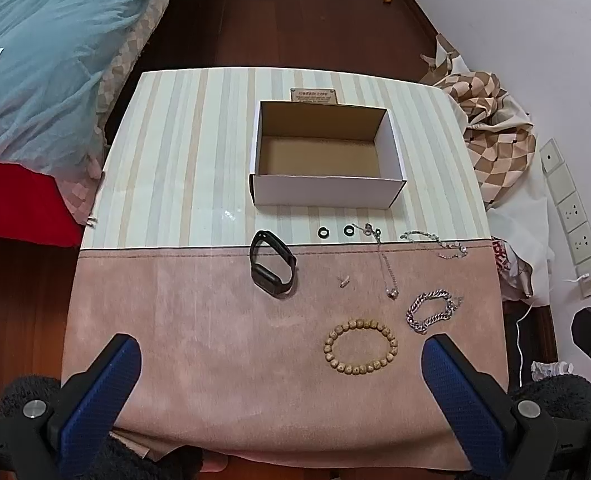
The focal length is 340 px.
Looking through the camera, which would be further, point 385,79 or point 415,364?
point 385,79

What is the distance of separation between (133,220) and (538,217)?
95.0 cm

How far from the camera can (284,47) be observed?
123.3 cm

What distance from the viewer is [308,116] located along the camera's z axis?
441 millimetres

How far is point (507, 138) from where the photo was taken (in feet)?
2.582

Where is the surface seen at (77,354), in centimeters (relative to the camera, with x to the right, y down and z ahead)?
(-26.1, 14.0, 33.5)

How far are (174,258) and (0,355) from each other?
2.730 ft

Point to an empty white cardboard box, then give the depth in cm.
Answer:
(327, 190), 40.0 cm

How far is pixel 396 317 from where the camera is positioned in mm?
388

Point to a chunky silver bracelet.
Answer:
(431, 311)

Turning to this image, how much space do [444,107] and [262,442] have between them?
0.589 metres

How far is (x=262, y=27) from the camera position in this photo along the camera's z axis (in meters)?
1.291

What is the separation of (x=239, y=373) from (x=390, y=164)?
31.2 centimetres

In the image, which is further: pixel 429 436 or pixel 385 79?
pixel 385 79

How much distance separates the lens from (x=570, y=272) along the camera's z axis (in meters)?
0.701

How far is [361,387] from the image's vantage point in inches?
13.87

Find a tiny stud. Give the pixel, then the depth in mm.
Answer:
[344, 280], 397 mm

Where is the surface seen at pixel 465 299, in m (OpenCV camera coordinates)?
(0.221, 0.078, 0.402)

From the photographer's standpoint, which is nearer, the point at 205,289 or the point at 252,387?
the point at 252,387

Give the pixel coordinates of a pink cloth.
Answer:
[221,360]

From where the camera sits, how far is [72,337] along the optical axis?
1.125 ft

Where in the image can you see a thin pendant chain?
(384, 263)

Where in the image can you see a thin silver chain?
(435, 239)
